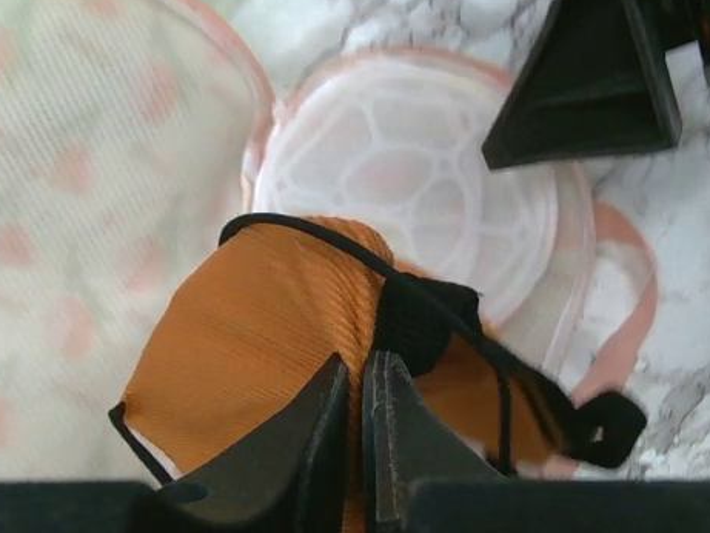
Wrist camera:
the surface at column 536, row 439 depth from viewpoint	8.4 inches.
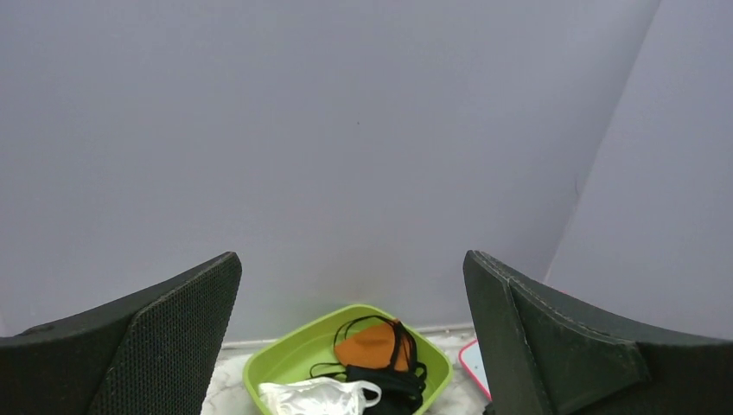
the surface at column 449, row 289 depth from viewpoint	37.3 inches.
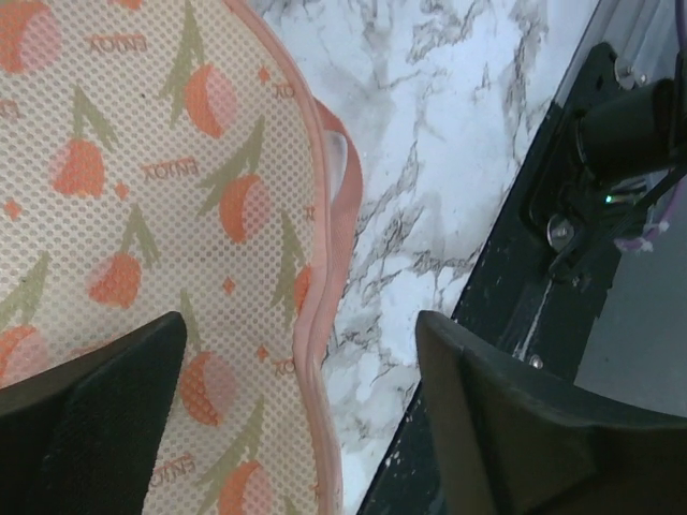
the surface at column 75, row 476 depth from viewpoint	3.1 inches.
